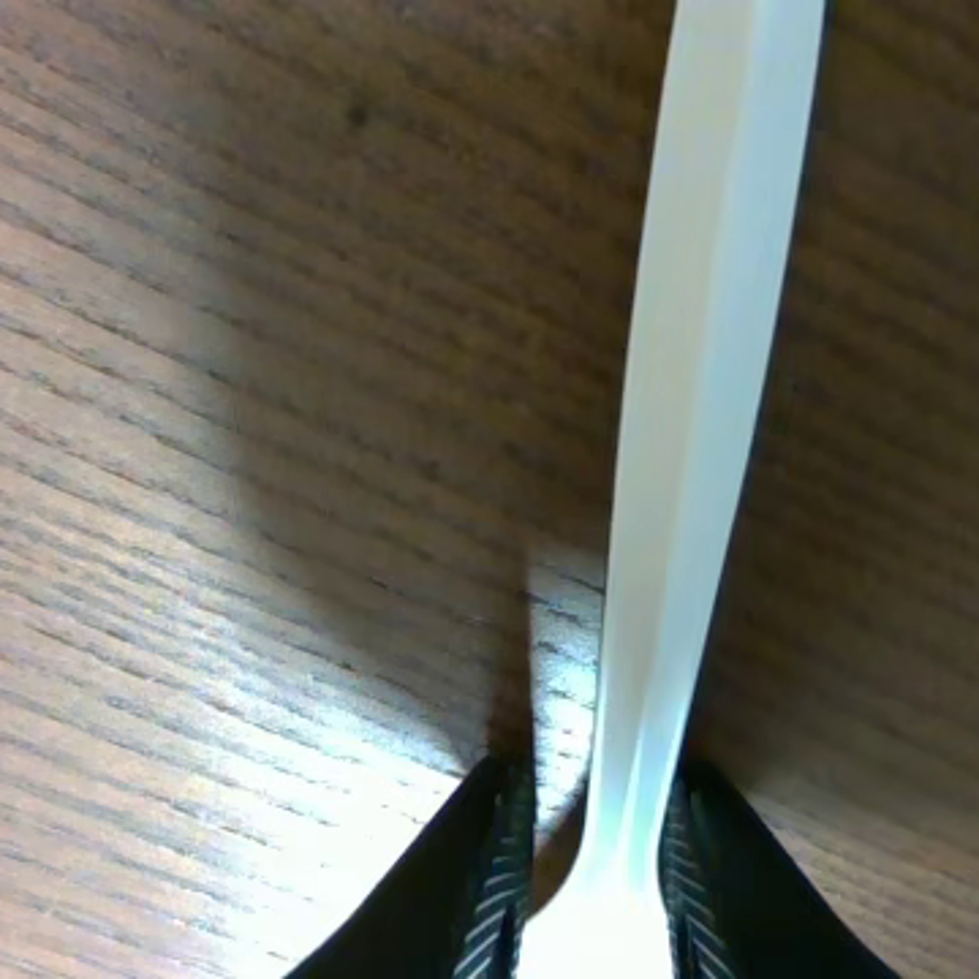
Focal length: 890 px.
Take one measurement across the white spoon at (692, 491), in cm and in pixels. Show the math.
True size ≈ 1.1 cm
Endpoints: (615, 479), (736, 498)
Size in the image = √((736 - 615)² + (498 - 479)²) = 122 px
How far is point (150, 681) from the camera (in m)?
0.092
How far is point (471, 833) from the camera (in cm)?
7.3
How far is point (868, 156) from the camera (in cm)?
7.0
